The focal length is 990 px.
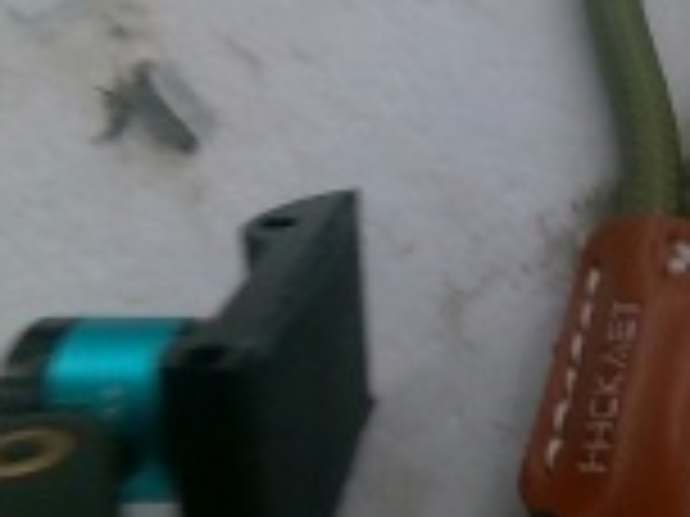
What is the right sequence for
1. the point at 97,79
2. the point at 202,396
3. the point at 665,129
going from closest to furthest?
the point at 202,396
the point at 665,129
the point at 97,79

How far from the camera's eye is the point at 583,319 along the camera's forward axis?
0.101 m

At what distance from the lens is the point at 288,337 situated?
0.247 ft

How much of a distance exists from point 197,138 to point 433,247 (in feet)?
0.112

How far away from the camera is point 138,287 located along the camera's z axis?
121 mm

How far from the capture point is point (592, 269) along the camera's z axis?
0.342ft

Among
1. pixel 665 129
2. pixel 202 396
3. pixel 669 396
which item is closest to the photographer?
pixel 202 396

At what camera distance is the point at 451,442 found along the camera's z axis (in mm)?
106

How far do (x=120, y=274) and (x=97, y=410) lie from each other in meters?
0.046

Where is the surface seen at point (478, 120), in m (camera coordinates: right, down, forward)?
(0.017, -0.018, 0.124)

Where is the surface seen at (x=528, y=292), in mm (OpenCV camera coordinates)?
(21, 4, 112)

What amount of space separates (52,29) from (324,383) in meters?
0.080

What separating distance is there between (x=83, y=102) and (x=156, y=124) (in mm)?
11

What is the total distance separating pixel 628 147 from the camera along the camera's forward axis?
0.115 meters

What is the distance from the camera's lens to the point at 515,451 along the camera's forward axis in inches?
4.10

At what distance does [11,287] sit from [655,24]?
0.087 metres

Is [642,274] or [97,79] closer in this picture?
[642,274]

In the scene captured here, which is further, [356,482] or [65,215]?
[65,215]

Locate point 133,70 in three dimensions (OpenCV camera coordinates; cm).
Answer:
(-2.7, -2.5, 13.7)

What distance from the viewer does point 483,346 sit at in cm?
11.0

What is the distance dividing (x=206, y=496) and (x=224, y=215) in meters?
0.055

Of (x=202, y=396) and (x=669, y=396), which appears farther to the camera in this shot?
(x=669, y=396)

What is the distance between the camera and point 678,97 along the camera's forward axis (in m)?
0.121
